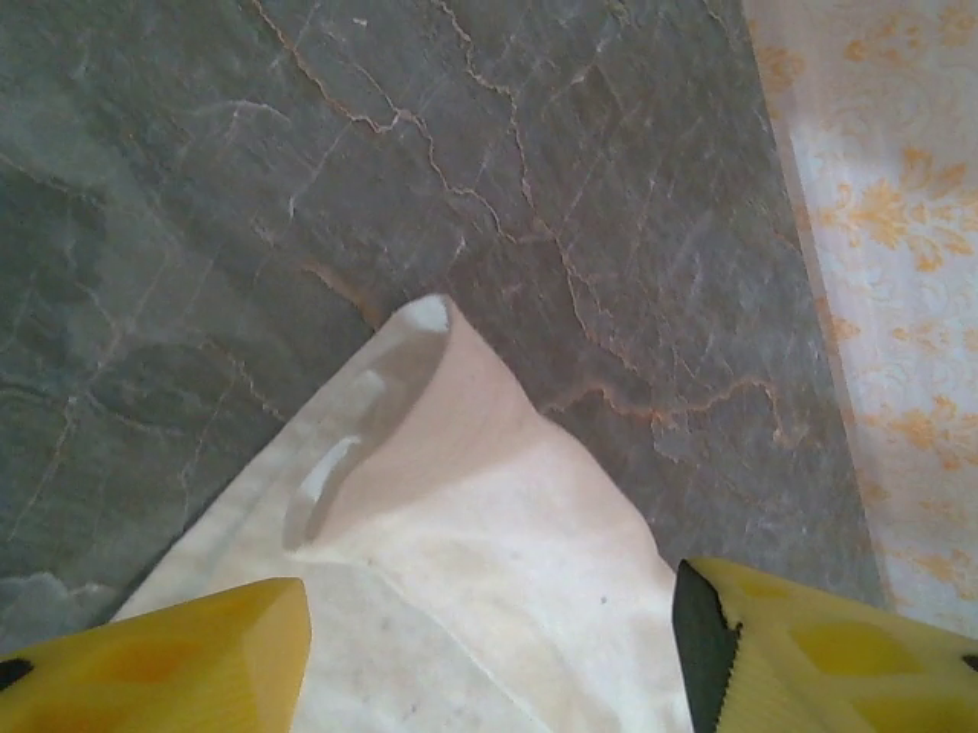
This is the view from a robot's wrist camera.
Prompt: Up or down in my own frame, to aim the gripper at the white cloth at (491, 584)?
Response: down

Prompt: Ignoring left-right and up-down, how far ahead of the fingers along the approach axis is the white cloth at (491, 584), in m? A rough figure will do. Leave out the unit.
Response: 0.05

